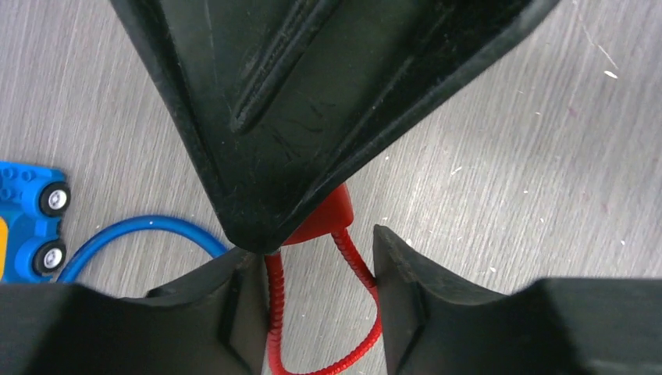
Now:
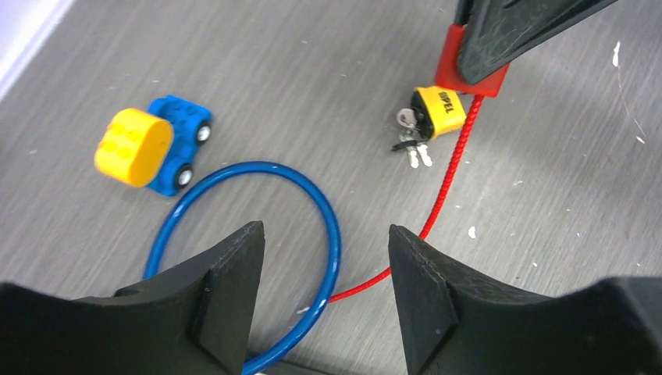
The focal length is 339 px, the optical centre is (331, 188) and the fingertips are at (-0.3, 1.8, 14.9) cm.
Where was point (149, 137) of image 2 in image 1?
out of view
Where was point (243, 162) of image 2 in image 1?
[118, 223]
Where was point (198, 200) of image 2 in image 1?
[82, 276]
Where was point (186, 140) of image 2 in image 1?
[32, 216]
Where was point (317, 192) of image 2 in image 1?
[210, 242]
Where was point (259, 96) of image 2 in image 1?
[114, 132]
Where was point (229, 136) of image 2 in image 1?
[94, 192]
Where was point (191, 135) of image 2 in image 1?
[34, 209]
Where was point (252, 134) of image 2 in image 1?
[119, 184]
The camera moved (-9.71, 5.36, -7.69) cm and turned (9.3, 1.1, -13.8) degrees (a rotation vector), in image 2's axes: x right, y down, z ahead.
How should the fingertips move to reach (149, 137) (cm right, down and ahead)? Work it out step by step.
In image 1: out of view, so can't triangulate
Estimated depth: about 28.3 cm
Right of the camera = (x - centre x) * depth / focal length = (149 - 331) * 28.3 / 339 = -15.2 cm
Down from the camera = (y - centre y) * depth / focal length = (137 - 188) * 28.3 / 339 = -4.3 cm
From the fingertips = (right, down, depth) - fingertips = (-15.2, -4.3, 28.3) - (-0.3, 1.8, 14.9) = (-14.9, -6.1, 13.4) cm
Between the fingers? no
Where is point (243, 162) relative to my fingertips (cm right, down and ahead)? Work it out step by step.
In image 1: (118, 223)
Lens distortion: small
Without the rotation = (118, 223) rotated by (-9.3, -1.1, 13.8) degrees = (96, 225)
Disparity in x = 96 - 243 = -147 px
Pixels from centre = 96 - 331 = -235 px
Depth = (focal length * move right - pixels from centre * move ahead) / disparity = (339 * (-9.71) - (-235) * (-7.69)) / (-147) = (-3291.69 - 1807.15) / (-147) = -5098.84 / (-147) = 34.7 cm
Right of the camera = (x - centre x) * depth / focal length = (243 - 331) * 34.7 / 339 = -9.0 cm
Down from the camera = (y - centre y) * depth / focal length = (162 - 188) * 34.7 / 339 = -2.7 cm
From the fingertips = (right, down, depth) - fingertips = (-9.0, -2.7, 34.7) - (-0.3, 1.8, 14.9) = (-8.7, -4.5, 19.8) cm
Between the fingers? no
